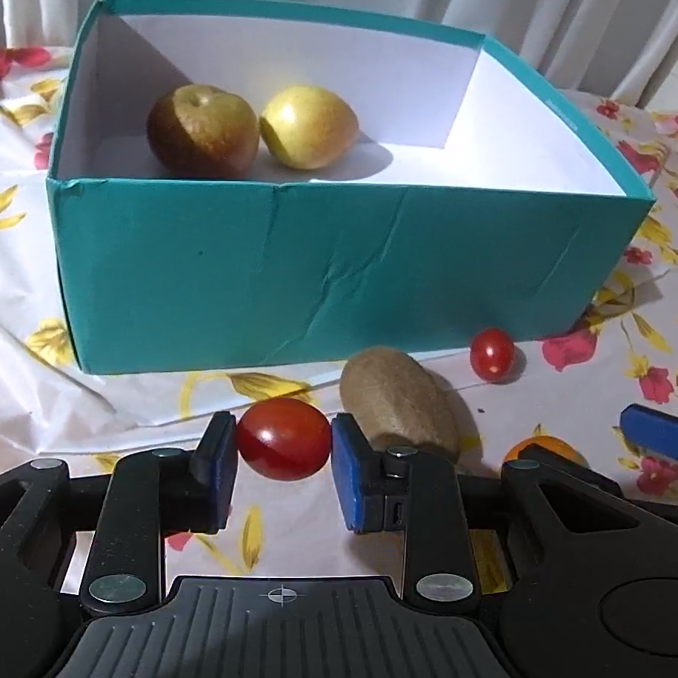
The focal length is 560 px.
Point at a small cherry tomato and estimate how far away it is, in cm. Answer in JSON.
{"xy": [491, 353], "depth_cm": 27.1}
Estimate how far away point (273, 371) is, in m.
0.265
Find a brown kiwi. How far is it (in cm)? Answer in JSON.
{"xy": [398, 406], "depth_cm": 22.3}
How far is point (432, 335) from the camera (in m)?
0.277
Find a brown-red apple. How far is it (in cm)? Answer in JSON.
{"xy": [201, 130], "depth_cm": 30.8}
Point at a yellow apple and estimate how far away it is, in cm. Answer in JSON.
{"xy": [309, 125], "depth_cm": 34.7}
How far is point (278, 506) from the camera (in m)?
0.219
